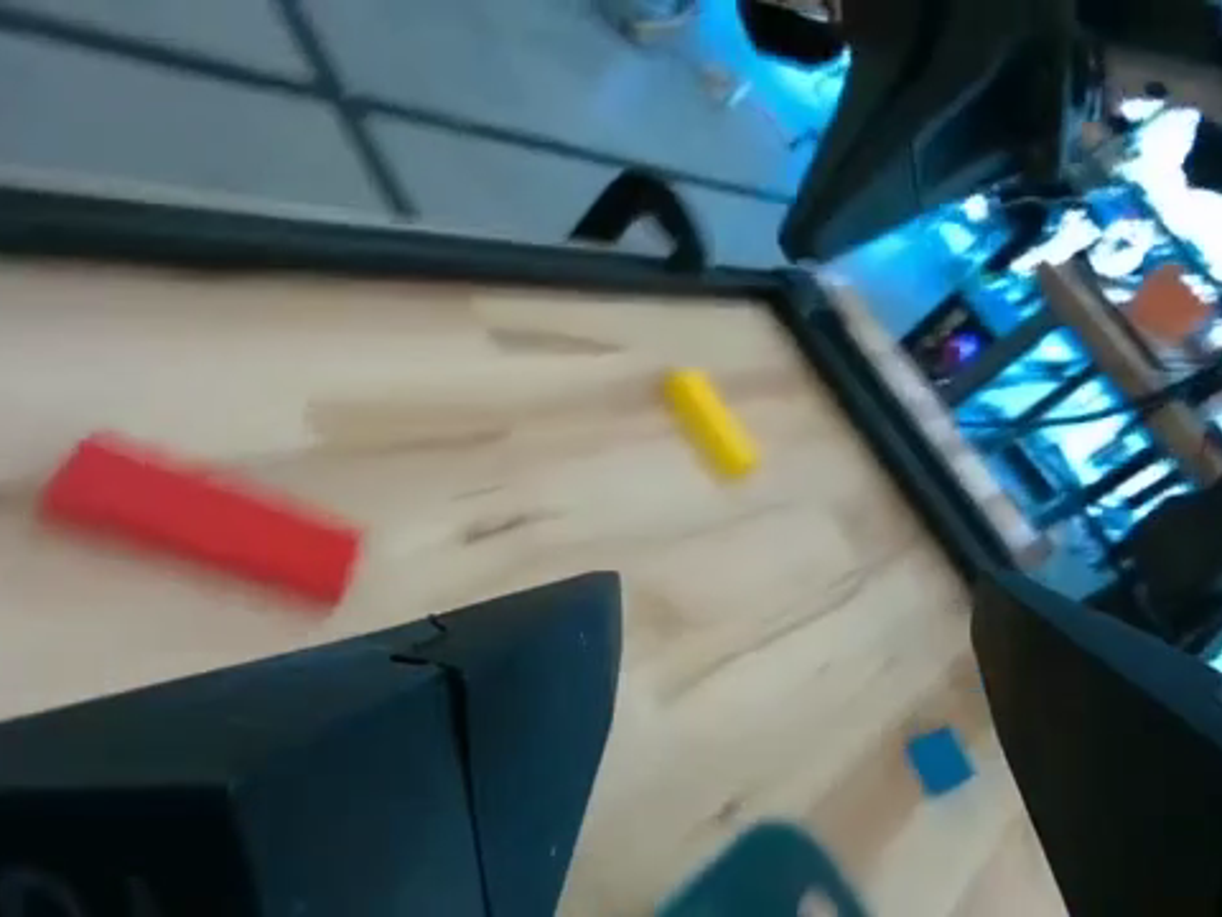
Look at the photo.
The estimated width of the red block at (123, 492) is 0.032 m.
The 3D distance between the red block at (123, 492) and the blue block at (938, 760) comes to 0.397 m.
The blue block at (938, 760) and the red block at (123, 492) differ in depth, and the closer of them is the red block.
